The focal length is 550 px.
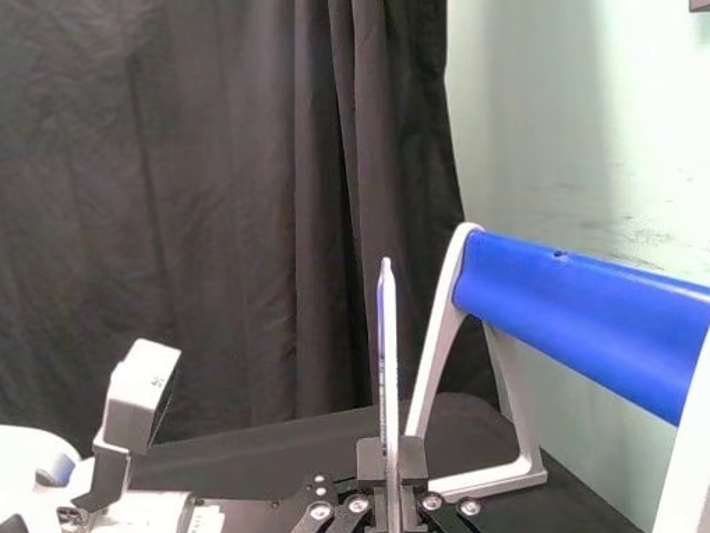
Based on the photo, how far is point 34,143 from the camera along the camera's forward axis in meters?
1.190

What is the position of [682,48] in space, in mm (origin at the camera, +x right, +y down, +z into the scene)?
(414, -276, 681)

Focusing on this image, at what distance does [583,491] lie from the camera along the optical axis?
0.541 meters

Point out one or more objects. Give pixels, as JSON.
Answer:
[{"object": "thermometer", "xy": [387, 373]}]

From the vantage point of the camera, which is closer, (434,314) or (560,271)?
(560,271)

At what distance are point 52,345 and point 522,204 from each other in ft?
3.594

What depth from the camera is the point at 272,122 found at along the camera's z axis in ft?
3.605

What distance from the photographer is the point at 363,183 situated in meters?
0.864

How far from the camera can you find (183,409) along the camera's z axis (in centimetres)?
126.6

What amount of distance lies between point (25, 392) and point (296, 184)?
84.8cm

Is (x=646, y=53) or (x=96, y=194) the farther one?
(x=96, y=194)

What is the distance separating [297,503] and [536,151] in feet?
2.764

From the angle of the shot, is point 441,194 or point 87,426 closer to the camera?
point 441,194

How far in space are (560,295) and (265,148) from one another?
2.814 ft

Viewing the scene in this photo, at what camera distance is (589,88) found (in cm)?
85.5

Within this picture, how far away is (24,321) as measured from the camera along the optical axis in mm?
1268

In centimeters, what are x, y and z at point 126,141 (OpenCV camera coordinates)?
(-49.1, -26.8, 117.2)

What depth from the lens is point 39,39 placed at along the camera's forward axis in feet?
3.767
